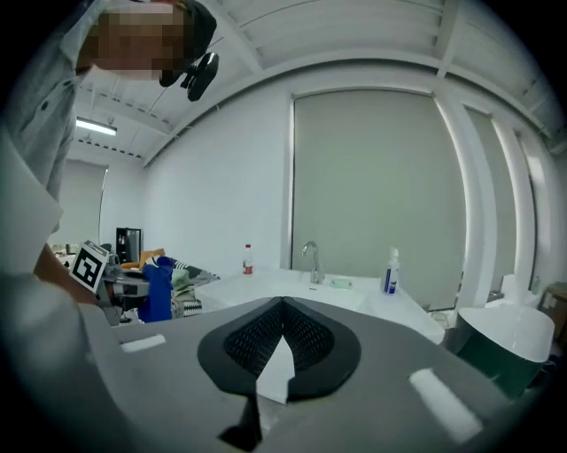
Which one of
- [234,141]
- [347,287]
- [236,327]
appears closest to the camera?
[236,327]

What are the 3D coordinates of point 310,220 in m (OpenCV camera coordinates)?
(0.212, -0.069, 1.043)

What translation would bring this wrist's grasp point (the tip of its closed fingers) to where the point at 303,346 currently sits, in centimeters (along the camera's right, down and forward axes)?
(2.0, 2.6, -3.3)

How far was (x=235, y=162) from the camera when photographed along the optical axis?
113.5cm

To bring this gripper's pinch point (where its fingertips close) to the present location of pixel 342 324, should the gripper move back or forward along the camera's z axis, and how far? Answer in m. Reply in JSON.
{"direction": "back", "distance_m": 0.044}

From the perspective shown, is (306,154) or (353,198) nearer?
(353,198)

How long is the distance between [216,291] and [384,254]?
1.086 meters

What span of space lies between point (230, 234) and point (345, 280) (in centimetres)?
95.1

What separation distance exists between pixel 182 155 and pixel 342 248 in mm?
2444

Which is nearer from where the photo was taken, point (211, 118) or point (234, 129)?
point (234, 129)

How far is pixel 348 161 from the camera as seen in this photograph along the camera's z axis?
3.025 feet

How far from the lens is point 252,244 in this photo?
3.385ft

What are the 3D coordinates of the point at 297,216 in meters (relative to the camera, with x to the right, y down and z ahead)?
(0.111, -0.108, 1.084)

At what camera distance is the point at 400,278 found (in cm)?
77.3

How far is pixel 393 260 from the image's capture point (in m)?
0.554

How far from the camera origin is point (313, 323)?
0.069 m

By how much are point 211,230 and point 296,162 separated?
1.025 meters

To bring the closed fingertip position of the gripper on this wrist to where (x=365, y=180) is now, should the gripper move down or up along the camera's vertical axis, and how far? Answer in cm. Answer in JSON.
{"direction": "up", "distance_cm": 42.4}

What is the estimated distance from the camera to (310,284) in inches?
29.36

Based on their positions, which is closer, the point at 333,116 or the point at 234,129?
the point at 333,116

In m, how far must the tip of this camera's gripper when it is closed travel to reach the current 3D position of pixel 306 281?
0.730

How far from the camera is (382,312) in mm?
432

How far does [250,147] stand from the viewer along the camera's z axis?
1075 millimetres

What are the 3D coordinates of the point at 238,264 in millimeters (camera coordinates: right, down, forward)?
(-379, 293, 1084)

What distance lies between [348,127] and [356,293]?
1243 millimetres

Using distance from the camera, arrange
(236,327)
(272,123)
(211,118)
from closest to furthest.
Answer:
(236,327) → (272,123) → (211,118)

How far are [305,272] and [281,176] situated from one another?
70.8 centimetres
